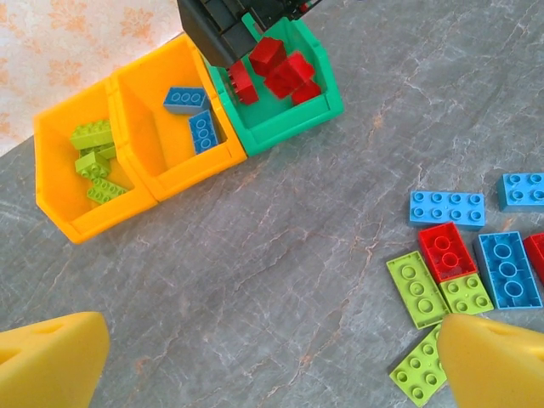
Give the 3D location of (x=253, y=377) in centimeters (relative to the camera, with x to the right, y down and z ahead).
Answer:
(-1.4, 16.9, 32.4)

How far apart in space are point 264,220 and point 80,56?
414 mm

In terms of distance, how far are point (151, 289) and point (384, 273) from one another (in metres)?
0.260

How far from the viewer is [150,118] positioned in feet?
1.550

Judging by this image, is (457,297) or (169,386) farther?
(169,386)

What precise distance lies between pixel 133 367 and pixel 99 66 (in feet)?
1.536

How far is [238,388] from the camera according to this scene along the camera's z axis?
324 mm

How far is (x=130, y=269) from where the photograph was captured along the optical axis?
40.8 centimetres

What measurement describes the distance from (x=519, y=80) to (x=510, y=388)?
1.334ft

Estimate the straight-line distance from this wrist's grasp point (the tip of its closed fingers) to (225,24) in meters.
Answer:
0.223

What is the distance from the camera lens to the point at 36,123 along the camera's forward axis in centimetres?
43.4

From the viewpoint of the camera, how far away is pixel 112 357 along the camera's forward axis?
37.2 centimetres

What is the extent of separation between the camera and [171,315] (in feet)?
1.219

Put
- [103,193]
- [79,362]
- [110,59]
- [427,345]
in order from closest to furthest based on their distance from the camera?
1. [79,362]
2. [427,345]
3. [103,193]
4. [110,59]

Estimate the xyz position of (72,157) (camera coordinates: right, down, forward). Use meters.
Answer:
(-0.273, -0.066, 0.464)

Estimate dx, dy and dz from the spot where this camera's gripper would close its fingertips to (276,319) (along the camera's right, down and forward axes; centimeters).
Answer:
(0.8, 8.1, 24.5)

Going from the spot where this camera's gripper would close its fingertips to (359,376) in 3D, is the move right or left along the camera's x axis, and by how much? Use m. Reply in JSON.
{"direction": "right", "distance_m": 0.082}

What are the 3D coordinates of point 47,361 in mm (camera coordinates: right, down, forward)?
(-46, 33, 70)

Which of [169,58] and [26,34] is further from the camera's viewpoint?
[26,34]

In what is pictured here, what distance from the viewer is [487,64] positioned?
0.376m

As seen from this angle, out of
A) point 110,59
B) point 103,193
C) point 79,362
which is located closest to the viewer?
point 79,362

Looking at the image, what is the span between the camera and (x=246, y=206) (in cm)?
39.5

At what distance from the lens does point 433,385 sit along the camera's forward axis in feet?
0.903

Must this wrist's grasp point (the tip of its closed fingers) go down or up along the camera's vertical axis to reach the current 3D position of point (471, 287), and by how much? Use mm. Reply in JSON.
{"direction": "down", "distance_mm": 35}

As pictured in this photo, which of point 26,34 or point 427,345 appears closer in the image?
point 427,345

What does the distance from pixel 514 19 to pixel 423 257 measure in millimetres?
309

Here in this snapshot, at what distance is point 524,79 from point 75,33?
0.598 meters
